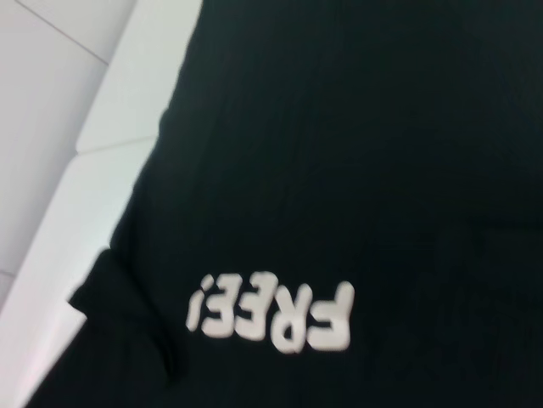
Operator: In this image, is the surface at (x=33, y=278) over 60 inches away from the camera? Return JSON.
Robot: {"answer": false}
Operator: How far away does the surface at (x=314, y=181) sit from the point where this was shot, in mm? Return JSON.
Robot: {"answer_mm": 432}
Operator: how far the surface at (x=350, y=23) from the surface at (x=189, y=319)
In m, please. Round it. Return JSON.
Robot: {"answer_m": 0.31}
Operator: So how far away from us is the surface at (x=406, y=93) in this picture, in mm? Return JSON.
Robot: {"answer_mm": 406}
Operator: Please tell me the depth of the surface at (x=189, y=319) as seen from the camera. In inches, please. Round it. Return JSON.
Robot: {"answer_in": 18}
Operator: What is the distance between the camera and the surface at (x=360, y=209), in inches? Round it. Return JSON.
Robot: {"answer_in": 15}
